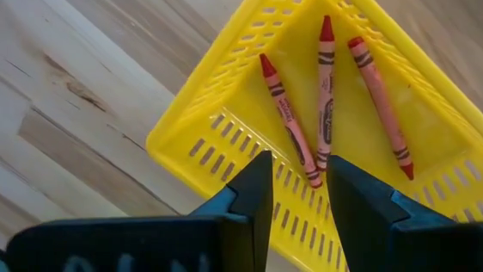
The off-center distance of the yellow tray @ [215, 109] from the gripper centerline is 4.9 centimeters left.
The approach depth from the fingertips to the yellow tray @ [215, 109] is about 6.3 centimeters.
The vertical component of the yellow tray @ [215, 109]'s offset from the gripper axis, in the wrist image, is 0.1 centimeters up.
